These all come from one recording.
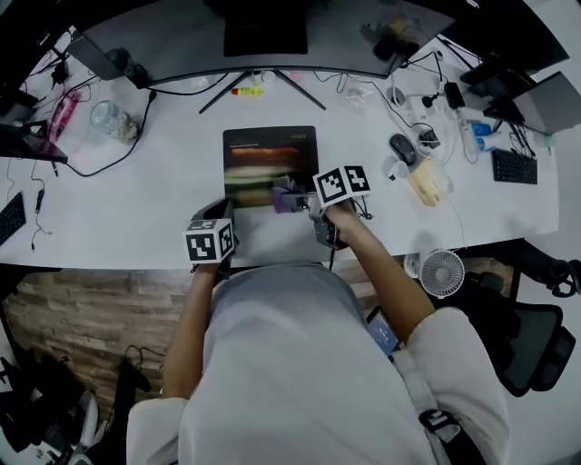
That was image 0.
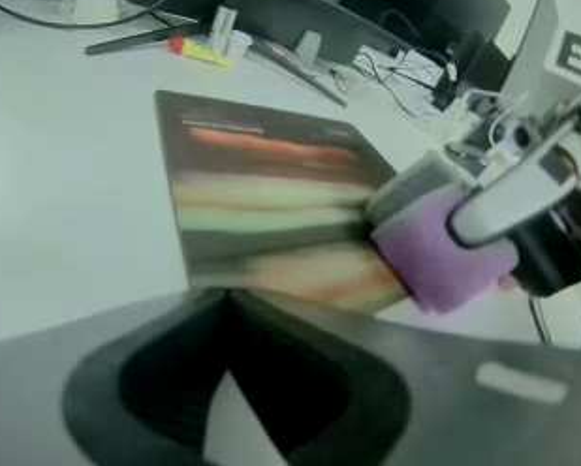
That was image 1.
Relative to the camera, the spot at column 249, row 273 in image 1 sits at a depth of 13.9 cm.
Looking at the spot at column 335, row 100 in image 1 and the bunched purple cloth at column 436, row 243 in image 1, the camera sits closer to the bunched purple cloth at column 436, row 243 in image 1.
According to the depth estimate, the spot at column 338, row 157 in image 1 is 25.9 cm from the camera.
